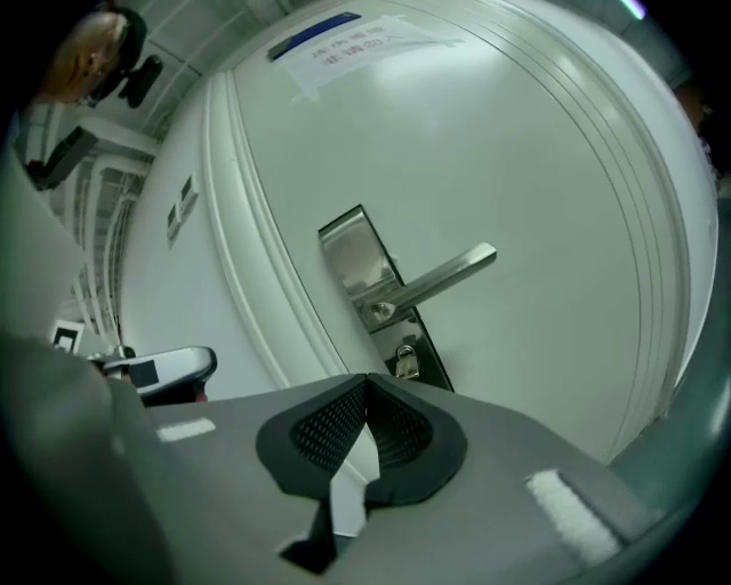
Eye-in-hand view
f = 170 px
Query: Find the lock plate and give the pixel.
Result: column 361, row 274
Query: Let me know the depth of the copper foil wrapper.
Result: I can't see the copper foil wrapper here.
Query: Give a pixel on a lever handle, and its distance along the optical axis in cm.
Result: column 442, row 279, 14.5 centimetres
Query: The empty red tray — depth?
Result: The camera can't see the empty red tray from here.
